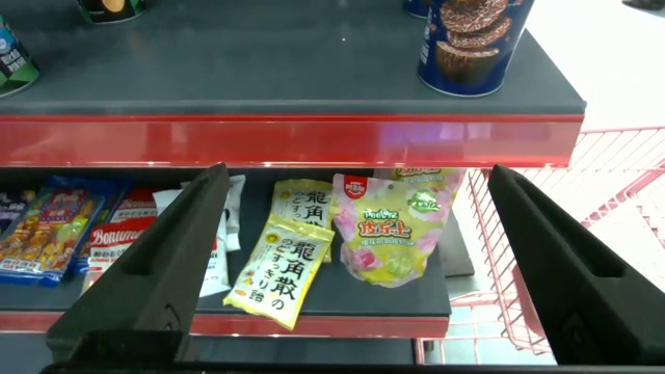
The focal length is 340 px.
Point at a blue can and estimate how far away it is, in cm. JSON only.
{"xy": [473, 43], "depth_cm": 21.8}
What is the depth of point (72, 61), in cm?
29.9
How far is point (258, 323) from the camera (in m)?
0.570
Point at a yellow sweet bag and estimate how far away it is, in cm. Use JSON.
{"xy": [286, 265], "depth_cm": 60.6}
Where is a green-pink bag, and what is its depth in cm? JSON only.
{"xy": [394, 222], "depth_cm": 51.1}
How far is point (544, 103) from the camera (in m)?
0.246
